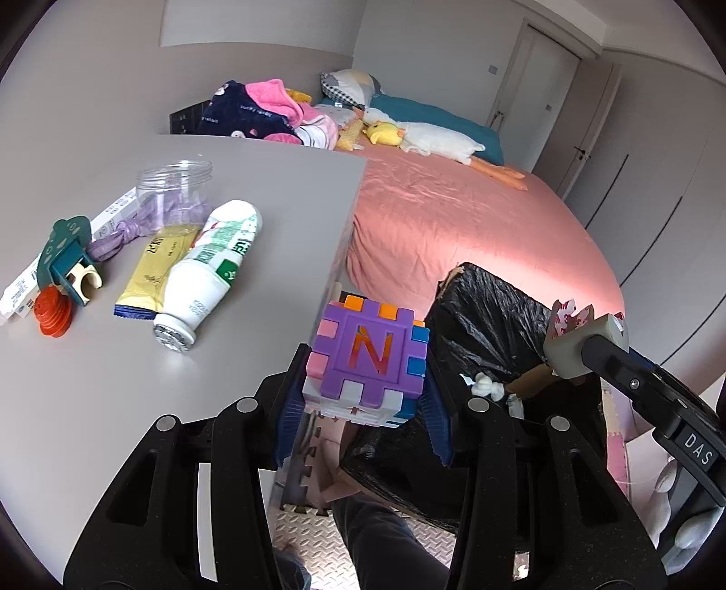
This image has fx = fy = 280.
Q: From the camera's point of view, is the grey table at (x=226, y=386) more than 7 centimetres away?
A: yes
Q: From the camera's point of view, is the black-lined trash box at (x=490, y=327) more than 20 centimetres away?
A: yes
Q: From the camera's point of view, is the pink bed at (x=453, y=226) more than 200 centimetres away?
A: no
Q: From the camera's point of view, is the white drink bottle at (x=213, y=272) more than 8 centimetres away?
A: yes
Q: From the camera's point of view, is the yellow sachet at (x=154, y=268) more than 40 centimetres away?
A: no
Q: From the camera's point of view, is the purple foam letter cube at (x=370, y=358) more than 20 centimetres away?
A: no
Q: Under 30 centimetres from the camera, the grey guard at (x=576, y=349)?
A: yes
